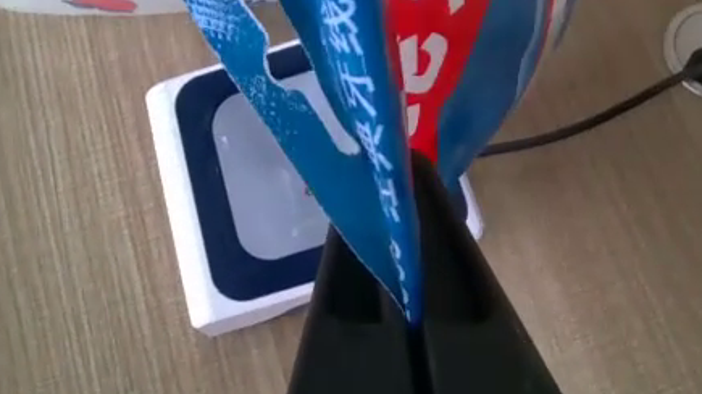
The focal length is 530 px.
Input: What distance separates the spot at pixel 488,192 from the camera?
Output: 0.230 m
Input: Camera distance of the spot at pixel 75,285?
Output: 0.221 m
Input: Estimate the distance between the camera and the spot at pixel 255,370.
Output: 0.209 m
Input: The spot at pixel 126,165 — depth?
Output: 0.233 m
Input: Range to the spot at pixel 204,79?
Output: 0.209 m
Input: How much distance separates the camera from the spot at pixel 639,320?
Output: 0.219 m
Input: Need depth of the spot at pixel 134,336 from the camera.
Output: 0.216 m
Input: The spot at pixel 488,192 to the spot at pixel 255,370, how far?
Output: 0.122 m
